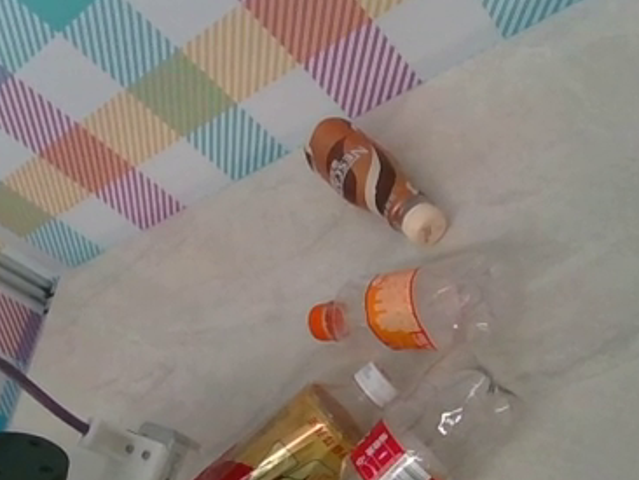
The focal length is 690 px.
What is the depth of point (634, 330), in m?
0.406
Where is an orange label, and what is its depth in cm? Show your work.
Location: (391, 311)
Opposite edges: (388, 275), (403, 348)
Apparent size = √((403 - 388)² + (348 - 275)²) = 75 px
Real size ≈ 5.3 cm
Distance from the camera = focal length · real size / apparent size = 690 · 5.3 / 75 = 48.8 cm
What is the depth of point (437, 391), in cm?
44.0
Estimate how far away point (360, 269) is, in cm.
59.3
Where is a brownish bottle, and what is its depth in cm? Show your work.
Location: (360, 171)
Opposite edges: (358, 207), (396, 161)
Apparent size = √((396 - 358)² + (207 - 161)²) = 60 px
Real size ≈ 4.9 cm
Distance from the camera = focal length · real size / apparent size = 690 · 4.9 / 60 = 56.4 cm
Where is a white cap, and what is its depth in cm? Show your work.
Location: (423, 224)
Opposite edges: (405, 214), (443, 233)
Apparent size = √((443 - 405)² + (233 - 214)²) = 42 px
Real size ≈ 3.3 cm
Distance from the camera = focal length · real size / apparent size = 690 · 3.3 / 42 = 54.2 cm
